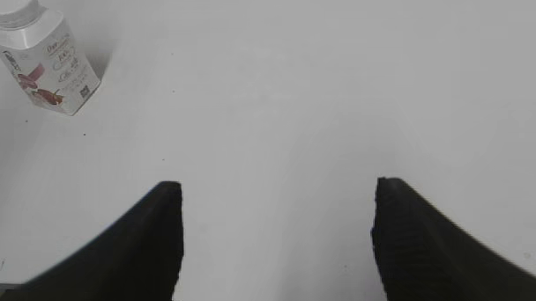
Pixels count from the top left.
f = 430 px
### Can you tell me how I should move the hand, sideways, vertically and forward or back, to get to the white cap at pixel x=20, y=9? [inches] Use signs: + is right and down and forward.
(-8.3, -0.3, 10.8)

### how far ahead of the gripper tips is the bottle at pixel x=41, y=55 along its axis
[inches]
10.9

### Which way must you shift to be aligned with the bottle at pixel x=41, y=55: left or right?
left

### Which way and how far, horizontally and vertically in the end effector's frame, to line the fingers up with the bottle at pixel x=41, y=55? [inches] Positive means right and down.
(-8.0, 1.3)

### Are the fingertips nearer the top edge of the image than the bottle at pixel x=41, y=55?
no

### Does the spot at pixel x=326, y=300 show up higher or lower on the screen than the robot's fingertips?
lower

